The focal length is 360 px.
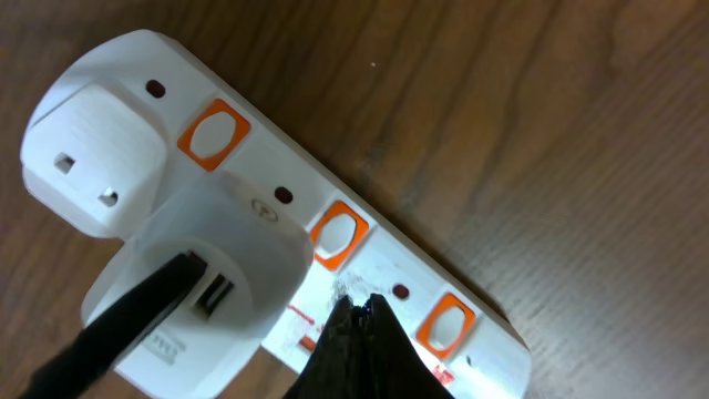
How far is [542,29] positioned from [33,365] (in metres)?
0.273

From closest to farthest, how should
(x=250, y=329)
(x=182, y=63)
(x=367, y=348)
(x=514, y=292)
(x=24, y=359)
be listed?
(x=367, y=348)
(x=250, y=329)
(x=182, y=63)
(x=514, y=292)
(x=24, y=359)

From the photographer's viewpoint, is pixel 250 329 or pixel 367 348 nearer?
pixel 367 348

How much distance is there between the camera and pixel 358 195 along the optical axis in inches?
5.61

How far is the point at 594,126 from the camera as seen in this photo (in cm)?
13.5

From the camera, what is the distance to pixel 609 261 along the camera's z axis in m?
0.147

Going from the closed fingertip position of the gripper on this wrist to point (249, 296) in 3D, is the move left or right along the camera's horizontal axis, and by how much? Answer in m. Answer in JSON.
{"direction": "left", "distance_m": 0.027}

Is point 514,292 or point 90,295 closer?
point 90,295

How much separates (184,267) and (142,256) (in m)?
0.014

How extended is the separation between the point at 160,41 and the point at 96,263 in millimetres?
105

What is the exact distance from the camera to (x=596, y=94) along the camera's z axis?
133 millimetres

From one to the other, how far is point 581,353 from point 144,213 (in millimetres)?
188

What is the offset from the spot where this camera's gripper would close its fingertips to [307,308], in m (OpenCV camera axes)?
(-0.016, 0.006, 0.036)

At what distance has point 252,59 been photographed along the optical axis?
0.449 ft

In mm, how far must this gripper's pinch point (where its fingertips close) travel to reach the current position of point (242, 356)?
33

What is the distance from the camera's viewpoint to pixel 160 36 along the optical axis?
0.401 ft

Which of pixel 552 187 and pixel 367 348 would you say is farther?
pixel 552 187

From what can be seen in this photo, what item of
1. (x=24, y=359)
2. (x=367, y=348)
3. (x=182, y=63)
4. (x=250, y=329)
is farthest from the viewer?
(x=24, y=359)

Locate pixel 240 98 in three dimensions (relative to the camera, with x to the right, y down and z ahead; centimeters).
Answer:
(-4.1, -3.7, 13.4)

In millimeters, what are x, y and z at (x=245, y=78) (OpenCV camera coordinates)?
(-41, -46, 139)

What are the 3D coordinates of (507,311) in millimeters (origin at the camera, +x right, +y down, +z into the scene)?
(68, 49, 155)

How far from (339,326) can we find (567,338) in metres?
0.131

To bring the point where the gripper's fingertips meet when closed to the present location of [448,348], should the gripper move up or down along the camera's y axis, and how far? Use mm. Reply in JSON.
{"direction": "down", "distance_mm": 21}

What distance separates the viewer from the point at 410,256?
0.436 feet

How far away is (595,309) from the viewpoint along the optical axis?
152 millimetres

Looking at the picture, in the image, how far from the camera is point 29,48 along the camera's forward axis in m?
0.141

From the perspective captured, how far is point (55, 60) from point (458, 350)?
19.3cm
